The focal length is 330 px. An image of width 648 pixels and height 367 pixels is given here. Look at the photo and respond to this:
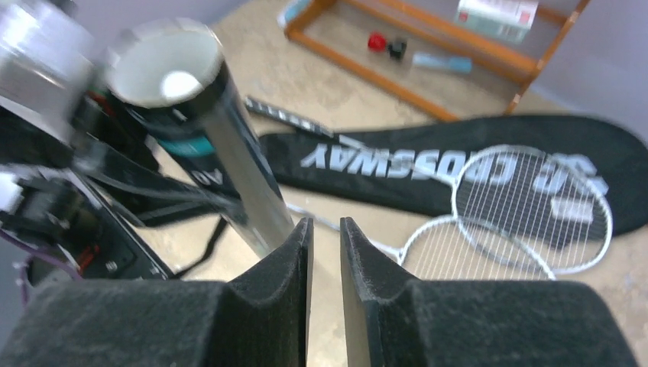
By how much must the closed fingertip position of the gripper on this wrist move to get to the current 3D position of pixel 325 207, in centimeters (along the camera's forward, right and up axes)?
(42.0, -0.7, -1.7)

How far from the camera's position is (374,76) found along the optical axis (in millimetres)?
669

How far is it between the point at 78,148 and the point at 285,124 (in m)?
0.445

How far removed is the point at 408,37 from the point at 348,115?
242 mm

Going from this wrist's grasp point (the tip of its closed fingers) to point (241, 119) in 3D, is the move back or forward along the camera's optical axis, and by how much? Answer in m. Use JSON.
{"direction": "forward", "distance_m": 0.072}

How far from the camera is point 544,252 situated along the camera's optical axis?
51.5cm

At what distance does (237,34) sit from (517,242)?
71.6 cm

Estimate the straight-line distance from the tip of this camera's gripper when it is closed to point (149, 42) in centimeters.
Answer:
15.4

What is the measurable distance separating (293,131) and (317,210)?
0.550ft

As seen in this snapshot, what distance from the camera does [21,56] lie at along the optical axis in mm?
153

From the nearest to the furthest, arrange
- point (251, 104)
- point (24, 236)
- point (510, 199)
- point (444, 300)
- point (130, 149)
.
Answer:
1. point (444, 300)
2. point (130, 149)
3. point (24, 236)
4. point (510, 199)
5. point (251, 104)

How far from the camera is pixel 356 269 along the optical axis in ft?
0.285

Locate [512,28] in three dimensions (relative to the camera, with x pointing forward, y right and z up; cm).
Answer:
(49.7, 27.6, 24.3)

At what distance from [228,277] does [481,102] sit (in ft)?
1.880

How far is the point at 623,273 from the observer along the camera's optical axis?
1.653 ft

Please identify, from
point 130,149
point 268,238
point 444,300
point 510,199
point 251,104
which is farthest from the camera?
point 251,104

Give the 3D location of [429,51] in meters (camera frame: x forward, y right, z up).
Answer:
(0.700, 0.211, 0.291)

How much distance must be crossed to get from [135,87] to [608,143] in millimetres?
690

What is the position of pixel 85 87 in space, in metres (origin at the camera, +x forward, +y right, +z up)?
(0.195, -0.146, 0.060)

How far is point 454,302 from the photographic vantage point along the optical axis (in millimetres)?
33

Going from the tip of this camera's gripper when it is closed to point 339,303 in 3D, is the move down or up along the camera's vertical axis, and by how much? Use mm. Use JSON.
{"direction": "down", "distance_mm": 157}

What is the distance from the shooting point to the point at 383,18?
2.473 ft

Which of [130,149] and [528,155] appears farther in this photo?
[528,155]

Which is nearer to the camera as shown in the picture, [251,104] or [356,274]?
[356,274]

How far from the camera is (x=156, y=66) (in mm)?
192

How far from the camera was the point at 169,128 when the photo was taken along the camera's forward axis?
196mm
